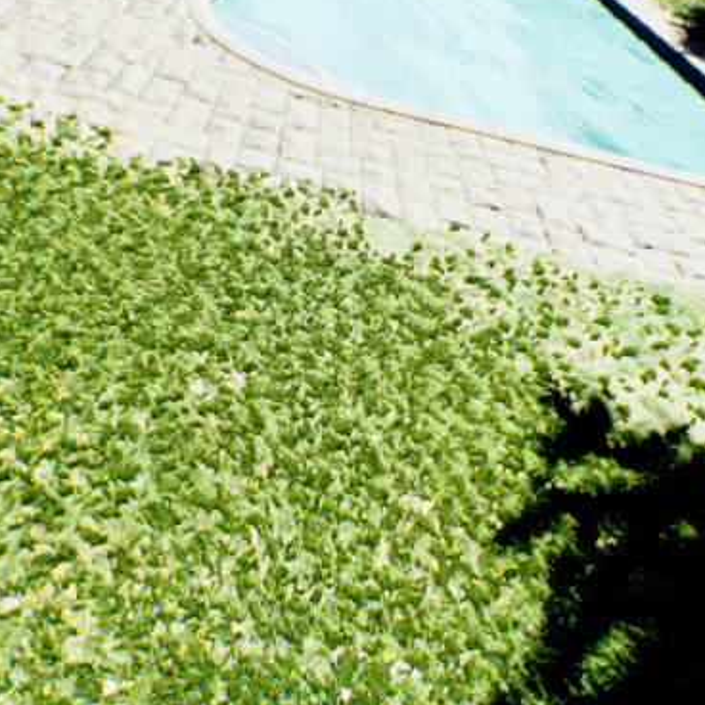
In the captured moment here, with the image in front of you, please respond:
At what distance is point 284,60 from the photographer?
7.73m

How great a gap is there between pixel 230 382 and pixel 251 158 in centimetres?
276

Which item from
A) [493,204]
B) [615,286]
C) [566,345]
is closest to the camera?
[566,345]

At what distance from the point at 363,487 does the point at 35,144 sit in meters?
3.90

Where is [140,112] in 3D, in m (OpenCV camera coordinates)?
(-2.09, -2.37, 5.69)

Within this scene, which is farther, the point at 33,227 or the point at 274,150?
the point at 274,150

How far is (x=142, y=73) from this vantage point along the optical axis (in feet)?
20.5

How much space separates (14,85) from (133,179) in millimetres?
1828

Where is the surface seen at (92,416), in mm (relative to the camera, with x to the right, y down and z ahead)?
(-1404, 332, 3296)

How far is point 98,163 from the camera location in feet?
16.2

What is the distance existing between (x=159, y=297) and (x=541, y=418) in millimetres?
2621

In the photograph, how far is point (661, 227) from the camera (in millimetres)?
6893

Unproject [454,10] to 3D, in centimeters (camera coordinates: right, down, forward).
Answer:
(396, -1331, 2259)

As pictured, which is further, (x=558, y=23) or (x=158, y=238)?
(x=558, y=23)

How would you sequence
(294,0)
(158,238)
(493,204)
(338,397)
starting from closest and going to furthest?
(338,397) → (158,238) → (493,204) → (294,0)

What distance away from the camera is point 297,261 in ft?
15.4

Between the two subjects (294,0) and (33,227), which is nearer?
(33,227)

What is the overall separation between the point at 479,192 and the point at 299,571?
4535 millimetres

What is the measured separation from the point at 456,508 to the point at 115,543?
1.83 m

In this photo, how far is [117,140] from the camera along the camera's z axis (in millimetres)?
5248

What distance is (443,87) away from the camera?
1484 cm

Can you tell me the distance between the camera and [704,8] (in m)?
18.7

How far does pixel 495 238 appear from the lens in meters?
5.79
